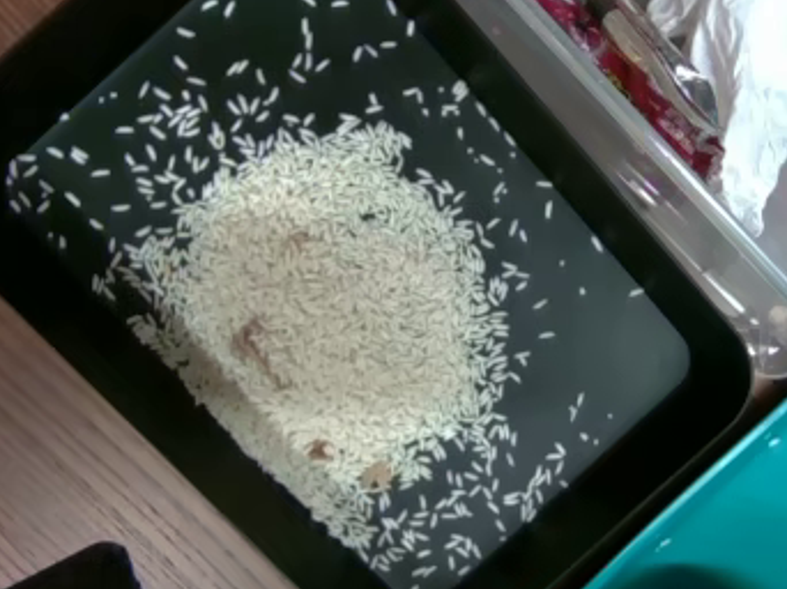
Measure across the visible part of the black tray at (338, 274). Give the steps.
Actual size ~ 20.3 cm
Edge pixels: (154, 441), (534, 100)
Size in the image = sqrt((534 - 154)**2 + (441 - 100)**2) = 511 px
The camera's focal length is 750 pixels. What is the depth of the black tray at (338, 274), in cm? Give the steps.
Distance = focal length * actual size / size in the image = 750 * 20.3 / 511 = 29.8 cm
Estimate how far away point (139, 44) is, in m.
0.290
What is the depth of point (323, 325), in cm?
30.8
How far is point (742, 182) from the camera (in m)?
0.283
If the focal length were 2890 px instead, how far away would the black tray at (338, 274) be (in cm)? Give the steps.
Distance = focal length * actual size / size in the image = 2890 * 20.3 / 511 = 114.8 cm
